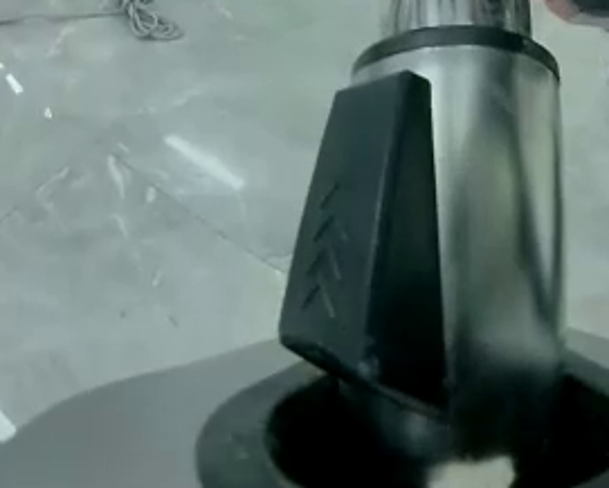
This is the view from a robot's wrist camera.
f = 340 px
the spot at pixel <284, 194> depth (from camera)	45 centimeters.
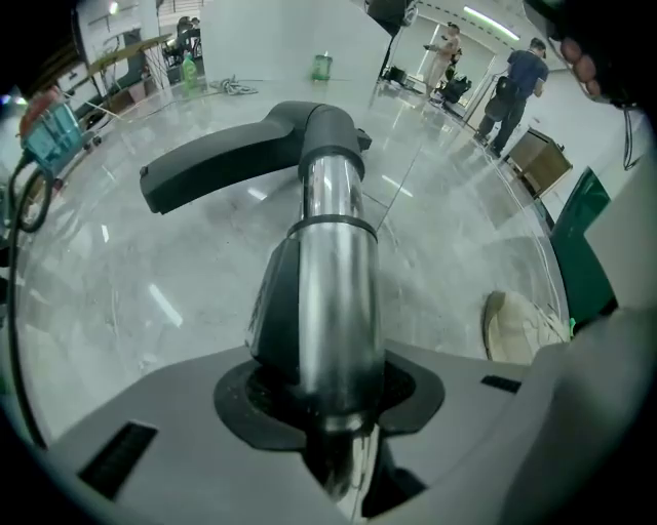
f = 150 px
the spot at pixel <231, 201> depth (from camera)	13 centimeters.
